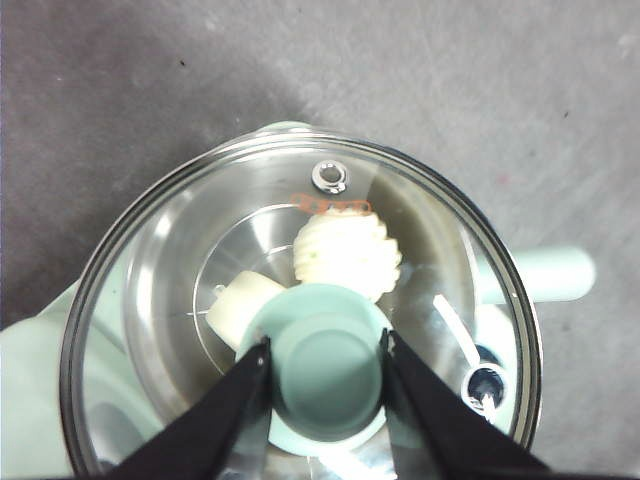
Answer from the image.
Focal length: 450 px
What distance is the roll located at <237, 307> from the camera at in meters? A rough figure will do. Digits only.
=> 0.20
Pixel <44, 121> nearer to the lens than pixel <531, 212>? (yes/no)
=> Yes.
If you measured from the camera, would pixel <333, 84> or pixel <368, 230> be closer?
=> pixel <368, 230>
Estimate, in the real 3D scene, the distance from pixel <333, 84> to the roll located at <237, 307>. Give it in meters. A rough figure will do. Digits only.
=> 0.23
Depth to pixel <118, 390>, please. Give it in meters. A rough figure will do. Digits only.
=> 0.15
I wonder if pixel <350, 284> is further away from the camera than pixel <432, 111>. (yes/no)
=> No.
